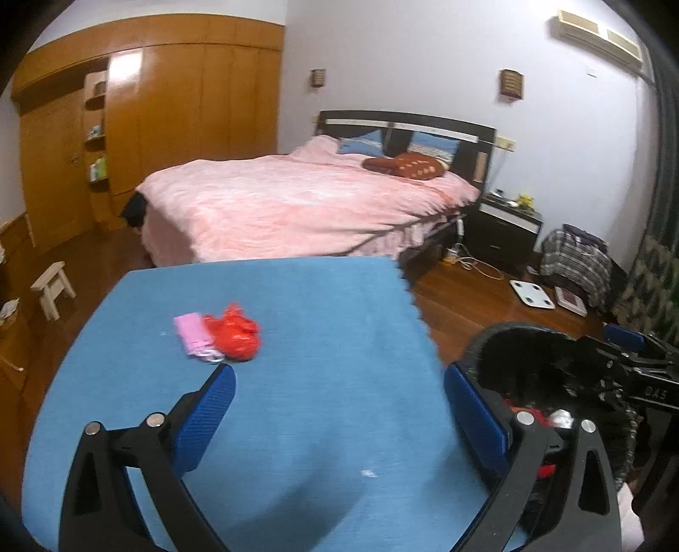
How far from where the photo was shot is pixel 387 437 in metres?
0.226

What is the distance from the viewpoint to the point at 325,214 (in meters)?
0.776

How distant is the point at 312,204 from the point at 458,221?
1153mm

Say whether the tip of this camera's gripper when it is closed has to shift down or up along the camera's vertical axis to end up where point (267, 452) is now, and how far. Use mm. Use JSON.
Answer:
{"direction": "down", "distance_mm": 119}

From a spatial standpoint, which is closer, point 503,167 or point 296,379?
point 296,379

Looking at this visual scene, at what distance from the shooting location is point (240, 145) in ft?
9.136

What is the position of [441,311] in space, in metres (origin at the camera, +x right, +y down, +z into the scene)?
(0.504, 0.112, 1.216)

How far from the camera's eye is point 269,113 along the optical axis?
282.9 centimetres

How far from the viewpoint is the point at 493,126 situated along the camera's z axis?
1506 mm

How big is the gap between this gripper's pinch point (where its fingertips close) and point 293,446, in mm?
148

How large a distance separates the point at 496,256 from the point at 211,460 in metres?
1.955

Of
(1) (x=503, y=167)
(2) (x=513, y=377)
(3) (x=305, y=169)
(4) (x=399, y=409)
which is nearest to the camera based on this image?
(4) (x=399, y=409)

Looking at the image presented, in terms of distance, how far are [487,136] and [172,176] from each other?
7.390 feet

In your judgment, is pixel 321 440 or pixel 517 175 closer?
pixel 321 440

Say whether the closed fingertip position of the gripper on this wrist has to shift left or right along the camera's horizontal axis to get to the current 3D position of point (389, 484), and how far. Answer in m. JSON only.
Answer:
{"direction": "right", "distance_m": 0.045}

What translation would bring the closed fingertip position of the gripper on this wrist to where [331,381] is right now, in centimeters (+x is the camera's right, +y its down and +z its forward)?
(-0.9, 7.0, 15.3)

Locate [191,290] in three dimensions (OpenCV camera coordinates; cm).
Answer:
(-26.0, 0.3, 40.4)

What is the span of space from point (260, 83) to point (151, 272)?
3.376 meters

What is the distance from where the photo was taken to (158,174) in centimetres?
121.2

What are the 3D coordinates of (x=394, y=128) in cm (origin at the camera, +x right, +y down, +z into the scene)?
(50.9, -148.1, 203.4)

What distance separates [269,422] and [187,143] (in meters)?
3.167

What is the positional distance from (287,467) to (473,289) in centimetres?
148.6

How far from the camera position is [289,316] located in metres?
0.371

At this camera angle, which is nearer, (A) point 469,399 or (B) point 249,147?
(A) point 469,399

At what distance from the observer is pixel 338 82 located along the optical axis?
2.191m

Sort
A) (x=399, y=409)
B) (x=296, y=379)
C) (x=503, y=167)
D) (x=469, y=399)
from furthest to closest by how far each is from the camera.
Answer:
(x=503, y=167) → (x=296, y=379) → (x=399, y=409) → (x=469, y=399)

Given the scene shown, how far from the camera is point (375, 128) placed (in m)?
2.145
